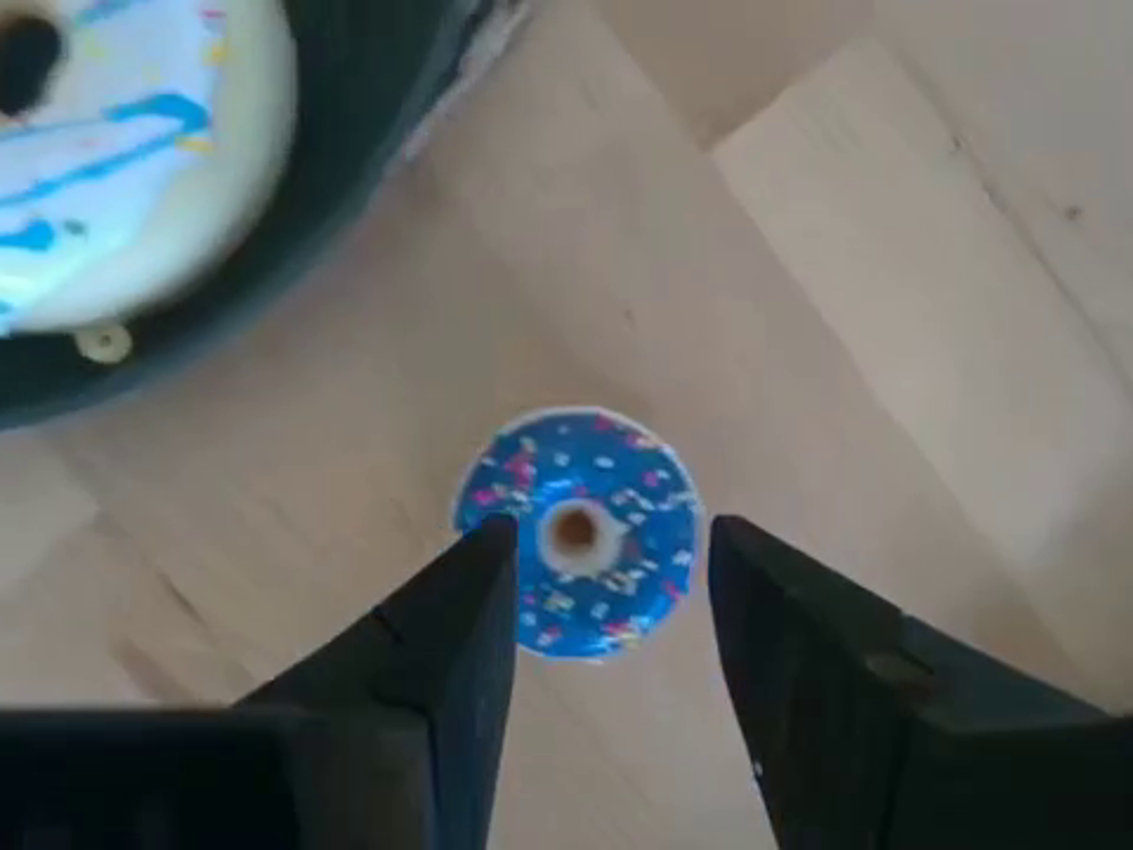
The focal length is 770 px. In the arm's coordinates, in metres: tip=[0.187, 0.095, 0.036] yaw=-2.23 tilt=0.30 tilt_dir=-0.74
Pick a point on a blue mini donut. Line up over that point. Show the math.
Blue mini donut: pixel (577, 532)
Spot straight below the gripper: (612, 508)
Error right in the picture ~ -0.007 m
Error up in the picture ~ -0.006 m
Picture right, in the arm's axes = (cos(yaw), sin(yaw)) = (cos(-2.23), sin(-2.23)) = (-0.612, -0.790)
Picture up, in the arm's axes = (-sin(yaw), cos(yaw)) = (0.790, -0.612)
Move = error right * picture right + error up * picture up = -0.007 * (-0.612, -0.790) + (-0.006) * (0.790, -0.612) = (0.000, 0.009) m
Target = tip + move = (0.187, 0.095) + (0.000, 0.009) = (0.187, 0.104) m
Length of the move = sqrt(0.000**2 + 0.009**2) = 0.009 m
Already lined up (within 0.02 m)? 0.009 < 0.02, so yes
